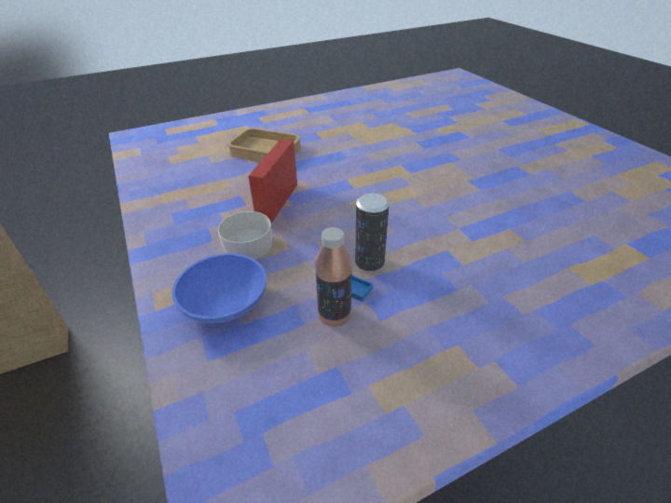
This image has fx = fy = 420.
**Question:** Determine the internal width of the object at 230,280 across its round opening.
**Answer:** 5.4 inches

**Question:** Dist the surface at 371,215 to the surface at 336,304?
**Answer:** 5.9 inches

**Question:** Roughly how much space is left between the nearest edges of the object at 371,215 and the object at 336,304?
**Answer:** 3.3 inches

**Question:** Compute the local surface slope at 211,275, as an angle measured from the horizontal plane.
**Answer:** 40 degrees

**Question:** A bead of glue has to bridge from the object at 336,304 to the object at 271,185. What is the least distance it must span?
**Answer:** 9.7 inches

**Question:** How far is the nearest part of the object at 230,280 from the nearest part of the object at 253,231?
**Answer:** 1.0 inches

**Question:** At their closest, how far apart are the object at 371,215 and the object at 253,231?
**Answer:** 6.3 inches

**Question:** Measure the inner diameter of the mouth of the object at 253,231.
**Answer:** 3.7 inches

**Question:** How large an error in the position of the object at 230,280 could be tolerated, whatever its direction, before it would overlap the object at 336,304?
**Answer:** 3.3 inches

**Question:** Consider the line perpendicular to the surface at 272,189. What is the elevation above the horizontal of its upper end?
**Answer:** 0 degrees

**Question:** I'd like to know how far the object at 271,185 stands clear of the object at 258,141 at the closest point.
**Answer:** 3.5 inches

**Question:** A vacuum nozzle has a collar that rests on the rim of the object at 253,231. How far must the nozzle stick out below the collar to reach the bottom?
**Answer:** 1.6 inches

